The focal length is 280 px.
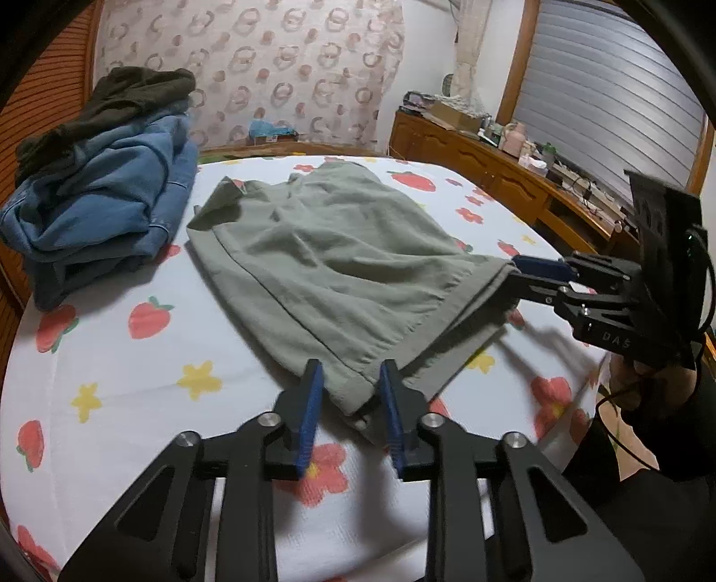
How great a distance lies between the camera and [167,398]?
0.11 meters

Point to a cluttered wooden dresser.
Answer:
(492,170)

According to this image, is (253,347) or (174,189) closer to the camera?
(253,347)

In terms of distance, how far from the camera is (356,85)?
158.6 centimetres

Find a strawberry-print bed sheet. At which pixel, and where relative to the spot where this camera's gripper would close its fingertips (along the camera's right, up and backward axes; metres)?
[134, 381], offset (-0.118, -0.008, 0.016)

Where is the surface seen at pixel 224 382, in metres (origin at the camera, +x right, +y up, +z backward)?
(-0.065, -0.041, -0.130)

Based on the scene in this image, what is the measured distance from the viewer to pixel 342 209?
9.49 inches

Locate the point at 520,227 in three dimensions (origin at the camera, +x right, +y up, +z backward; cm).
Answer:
(27.5, 12.2, -38.1)

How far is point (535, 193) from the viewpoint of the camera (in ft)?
3.57

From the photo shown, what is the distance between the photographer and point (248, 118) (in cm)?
154.9

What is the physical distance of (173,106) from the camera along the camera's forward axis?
0.19 meters

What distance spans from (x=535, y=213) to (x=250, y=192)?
54.35 inches

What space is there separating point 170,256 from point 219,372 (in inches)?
4.68

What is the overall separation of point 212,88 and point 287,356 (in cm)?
205.4

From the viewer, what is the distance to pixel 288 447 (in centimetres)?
7.1

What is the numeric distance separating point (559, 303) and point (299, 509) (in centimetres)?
18.6

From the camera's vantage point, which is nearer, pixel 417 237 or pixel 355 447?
pixel 355 447

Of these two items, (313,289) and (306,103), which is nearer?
(313,289)

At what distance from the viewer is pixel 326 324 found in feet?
0.48
